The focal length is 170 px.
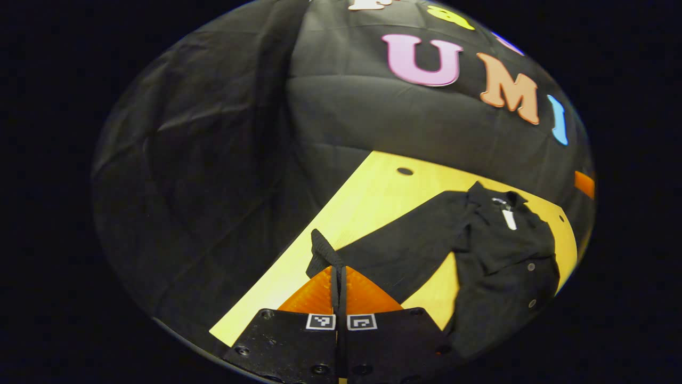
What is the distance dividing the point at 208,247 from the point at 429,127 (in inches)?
34.91

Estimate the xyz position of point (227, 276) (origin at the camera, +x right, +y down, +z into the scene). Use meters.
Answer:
(-0.408, 0.333, 0.434)

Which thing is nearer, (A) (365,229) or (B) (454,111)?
(A) (365,229)

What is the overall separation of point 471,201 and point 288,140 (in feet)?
2.57

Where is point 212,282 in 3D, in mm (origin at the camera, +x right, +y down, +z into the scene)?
(-430, 338, 363)

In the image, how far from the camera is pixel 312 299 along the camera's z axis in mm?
83

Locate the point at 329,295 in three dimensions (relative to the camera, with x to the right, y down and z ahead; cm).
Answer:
(-0.7, 7.3, 8.9)

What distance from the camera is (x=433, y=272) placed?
19.9 cm

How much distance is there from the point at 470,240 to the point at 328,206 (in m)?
0.30

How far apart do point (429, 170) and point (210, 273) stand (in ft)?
2.78

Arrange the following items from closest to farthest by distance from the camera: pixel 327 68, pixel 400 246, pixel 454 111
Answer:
pixel 400 246
pixel 454 111
pixel 327 68

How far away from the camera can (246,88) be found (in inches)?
14.57

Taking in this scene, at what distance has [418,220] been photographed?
0.30 m

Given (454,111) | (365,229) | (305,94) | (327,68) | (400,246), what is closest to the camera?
(400,246)

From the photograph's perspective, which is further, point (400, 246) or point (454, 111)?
point (454, 111)

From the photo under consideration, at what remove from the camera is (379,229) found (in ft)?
0.95

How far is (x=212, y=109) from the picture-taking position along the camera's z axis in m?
0.29

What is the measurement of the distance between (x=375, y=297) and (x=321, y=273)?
0.05 metres

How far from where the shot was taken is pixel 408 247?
0.806ft

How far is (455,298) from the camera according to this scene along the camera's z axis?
0.15 meters

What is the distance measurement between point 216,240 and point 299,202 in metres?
0.53

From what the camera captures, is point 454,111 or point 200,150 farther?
point 454,111

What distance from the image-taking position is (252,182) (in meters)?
0.55
